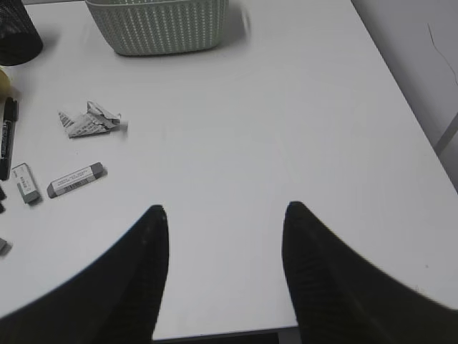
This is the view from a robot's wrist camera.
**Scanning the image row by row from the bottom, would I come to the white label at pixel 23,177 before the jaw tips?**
No.

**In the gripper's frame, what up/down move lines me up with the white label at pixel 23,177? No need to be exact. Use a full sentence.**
For the arm to point straight at the white label at pixel 23,177, its up/down shift in the end effector's frame is 11 centimetres down.

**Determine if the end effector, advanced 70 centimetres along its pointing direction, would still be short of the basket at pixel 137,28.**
no

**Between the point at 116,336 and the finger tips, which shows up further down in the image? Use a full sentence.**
The point at 116,336 is further down in the image.

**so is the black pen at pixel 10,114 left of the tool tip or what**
yes

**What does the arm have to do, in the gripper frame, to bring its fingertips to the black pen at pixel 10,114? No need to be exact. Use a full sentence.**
In gripper coordinates, the offset from the fingertips to the black pen at pixel 10,114 is 27 centimetres left, 6 centimetres down and 35 centimetres forward.

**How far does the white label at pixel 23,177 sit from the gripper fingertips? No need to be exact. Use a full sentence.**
The straight-line distance between the gripper tips and the white label at pixel 23,177 is 35 centimetres.

